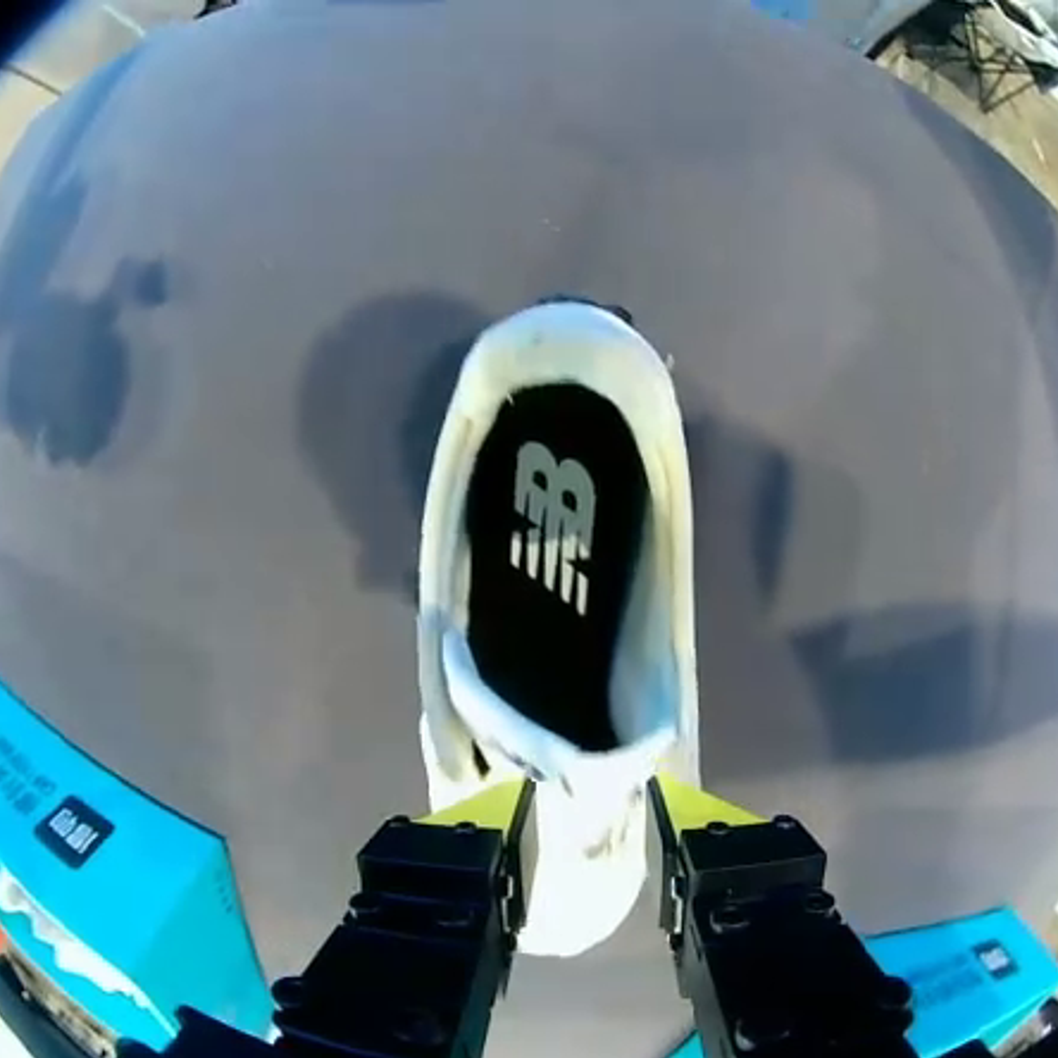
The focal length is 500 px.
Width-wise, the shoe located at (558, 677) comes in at 7.7 cm.
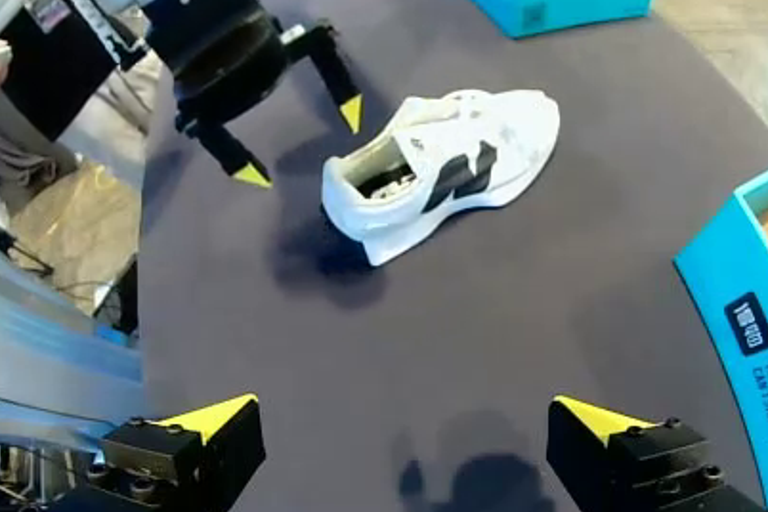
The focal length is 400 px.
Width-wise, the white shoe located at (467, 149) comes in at 12.7 cm.
